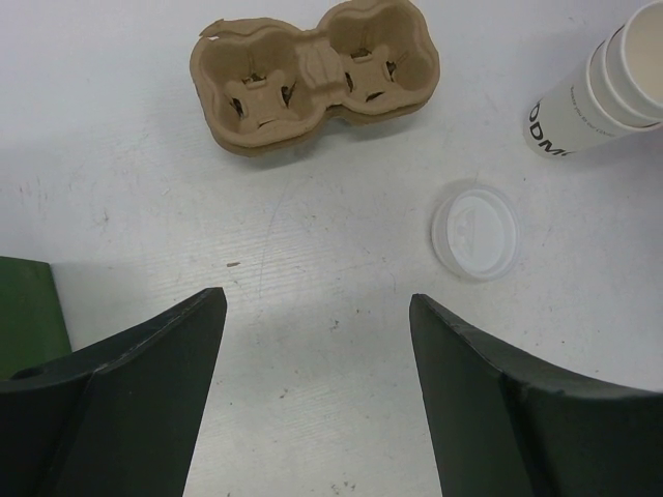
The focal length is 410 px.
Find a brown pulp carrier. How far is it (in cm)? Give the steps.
Pixel: (316, 72)
Endpoints: (199, 97), (429, 36)
Size in the image = √((429 − 199)² + (97 − 36)²) = 238 px
Actual size ≈ 21.0 cm
Depth = focal length × actual size / size in the image = 410 × 21.0 / 238 = 36.2 cm
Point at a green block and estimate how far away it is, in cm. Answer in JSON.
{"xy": [26, 312], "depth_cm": 30.3}
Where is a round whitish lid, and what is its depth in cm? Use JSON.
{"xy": [476, 231], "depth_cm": 40.4}
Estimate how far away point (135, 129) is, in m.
0.39
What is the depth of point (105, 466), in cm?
7.3
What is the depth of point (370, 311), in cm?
39.9
